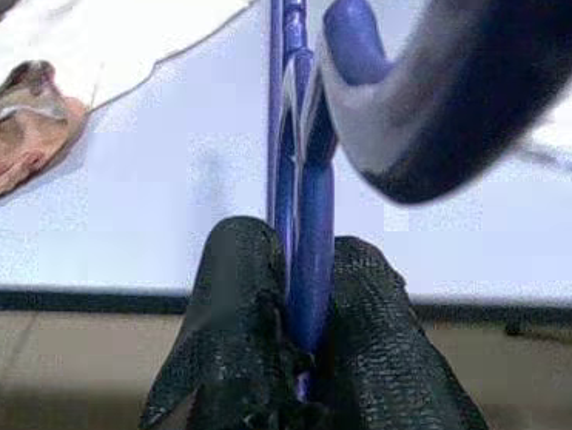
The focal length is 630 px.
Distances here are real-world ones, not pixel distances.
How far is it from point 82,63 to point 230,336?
1.394ft

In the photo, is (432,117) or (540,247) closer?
(432,117)

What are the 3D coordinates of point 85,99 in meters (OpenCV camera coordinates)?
(-0.137, -0.079, 0.417)

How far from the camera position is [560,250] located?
31.8 cm

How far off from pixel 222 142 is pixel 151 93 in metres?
0.102

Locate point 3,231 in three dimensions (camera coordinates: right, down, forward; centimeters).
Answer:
(-14.4, 0.9, 30.9)

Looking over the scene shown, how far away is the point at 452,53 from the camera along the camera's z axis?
65 mm

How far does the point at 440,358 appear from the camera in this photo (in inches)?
2.77

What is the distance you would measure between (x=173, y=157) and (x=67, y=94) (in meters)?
0.094

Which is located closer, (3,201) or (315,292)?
(315,292)

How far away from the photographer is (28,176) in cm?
35.2

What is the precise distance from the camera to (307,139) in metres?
0.074

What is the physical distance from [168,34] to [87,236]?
0.300m

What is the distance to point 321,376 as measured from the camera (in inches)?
2.58

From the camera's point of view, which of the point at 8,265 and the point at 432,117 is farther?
the point at 8,265

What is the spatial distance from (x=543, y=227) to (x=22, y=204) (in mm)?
277

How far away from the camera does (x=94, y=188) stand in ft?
1.133

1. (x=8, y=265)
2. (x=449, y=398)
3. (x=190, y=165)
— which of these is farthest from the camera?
(x=190, y=165)

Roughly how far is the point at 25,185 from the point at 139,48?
20.7cm

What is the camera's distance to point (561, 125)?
15.86 inches

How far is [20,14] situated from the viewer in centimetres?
46.2

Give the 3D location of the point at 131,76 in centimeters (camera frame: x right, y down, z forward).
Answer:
(-12.0, -10.8, 47.7)

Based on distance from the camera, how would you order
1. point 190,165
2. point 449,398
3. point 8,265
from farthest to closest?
point 190,165, point 8,265, point 449,398
